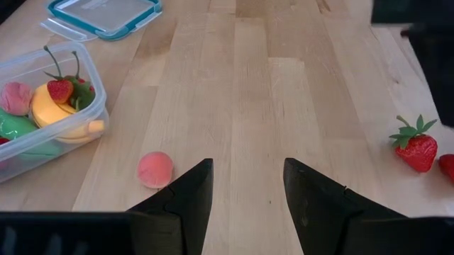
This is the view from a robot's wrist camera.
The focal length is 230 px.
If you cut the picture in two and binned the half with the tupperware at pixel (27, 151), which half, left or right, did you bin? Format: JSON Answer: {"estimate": "left"}
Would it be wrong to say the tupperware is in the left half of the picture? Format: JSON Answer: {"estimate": "no"}
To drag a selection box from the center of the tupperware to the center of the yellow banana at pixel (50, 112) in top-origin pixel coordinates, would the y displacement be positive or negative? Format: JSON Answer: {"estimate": "negative"}
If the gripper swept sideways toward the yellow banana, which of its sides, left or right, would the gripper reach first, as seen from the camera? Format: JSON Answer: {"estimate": "right"}
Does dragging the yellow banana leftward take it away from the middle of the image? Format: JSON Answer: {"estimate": "yes"}
